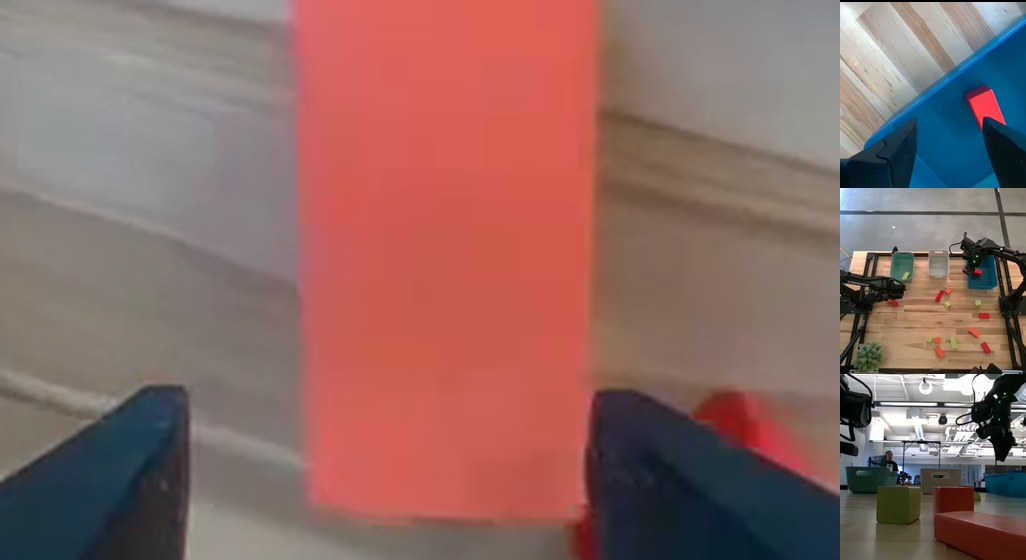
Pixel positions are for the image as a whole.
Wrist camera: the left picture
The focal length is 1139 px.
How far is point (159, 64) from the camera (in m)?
0.137
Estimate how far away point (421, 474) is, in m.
0.114
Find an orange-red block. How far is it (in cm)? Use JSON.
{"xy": [446, 225], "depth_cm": 10.9}
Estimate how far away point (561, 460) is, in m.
0.112
